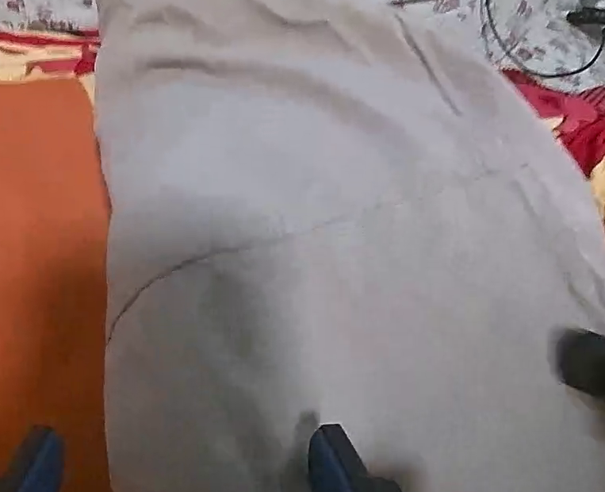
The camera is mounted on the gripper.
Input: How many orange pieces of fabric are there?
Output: There is one orange piece of fabric, on the left.
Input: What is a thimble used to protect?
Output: A finger while sewing
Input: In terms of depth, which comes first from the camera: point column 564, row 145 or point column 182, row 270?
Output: point column 182, row 270
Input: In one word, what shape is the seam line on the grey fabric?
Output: Curved
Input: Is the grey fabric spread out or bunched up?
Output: Spread out, slightly wrinkled
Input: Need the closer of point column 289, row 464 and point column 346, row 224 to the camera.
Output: point column 289, row 464
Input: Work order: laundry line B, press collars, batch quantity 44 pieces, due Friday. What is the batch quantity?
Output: 44 pieces
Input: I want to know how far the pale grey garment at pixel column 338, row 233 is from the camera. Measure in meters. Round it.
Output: 0.15 m
